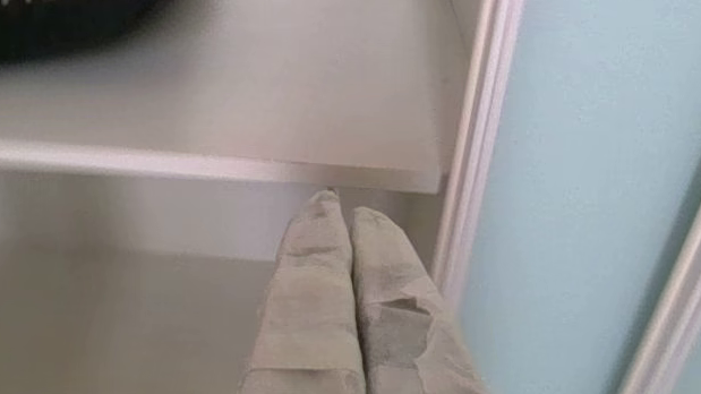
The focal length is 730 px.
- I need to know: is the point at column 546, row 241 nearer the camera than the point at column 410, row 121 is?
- Yes
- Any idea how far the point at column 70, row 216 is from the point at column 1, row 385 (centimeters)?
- About 32.4 centimeters
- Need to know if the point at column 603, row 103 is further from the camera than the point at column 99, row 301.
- No
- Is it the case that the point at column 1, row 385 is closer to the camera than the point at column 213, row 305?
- Yes
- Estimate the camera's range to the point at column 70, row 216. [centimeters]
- About 116.4 centimeters
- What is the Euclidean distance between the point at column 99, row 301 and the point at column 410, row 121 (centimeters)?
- About 67.4 centimeters
